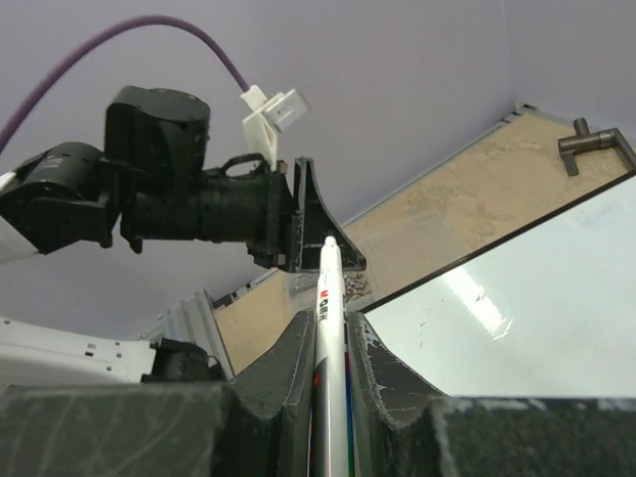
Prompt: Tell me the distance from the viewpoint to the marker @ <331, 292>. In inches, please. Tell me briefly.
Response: Maybe 5.8 inches.

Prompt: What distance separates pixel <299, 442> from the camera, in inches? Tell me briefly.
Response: Looks like 3.1 inches.

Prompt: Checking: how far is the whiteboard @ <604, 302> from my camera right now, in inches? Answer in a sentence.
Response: The camera is 13.9 inches from the whiteboard @ <604, 302>.

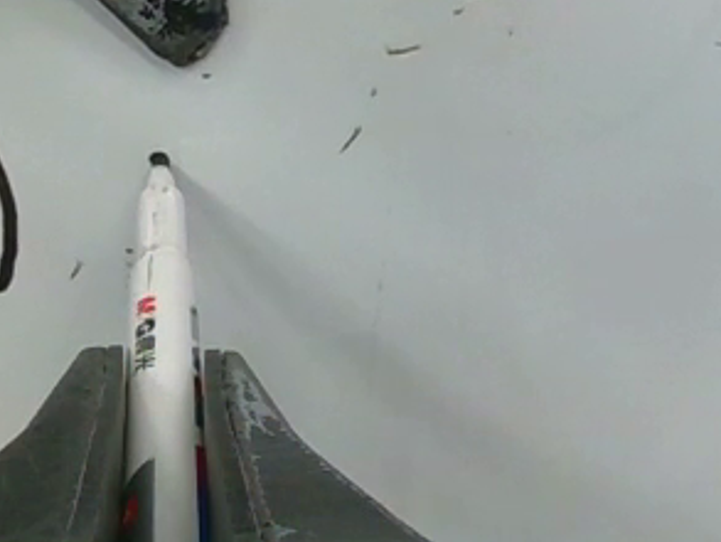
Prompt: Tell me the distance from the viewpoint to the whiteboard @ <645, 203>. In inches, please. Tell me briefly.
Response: Maybe 7.3 inches.

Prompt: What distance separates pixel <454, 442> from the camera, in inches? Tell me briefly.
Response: Looks like 7.8 inches.

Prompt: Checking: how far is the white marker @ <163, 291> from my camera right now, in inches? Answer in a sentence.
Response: The camera is 5.9 inches from the white marker @ <163, 291>.

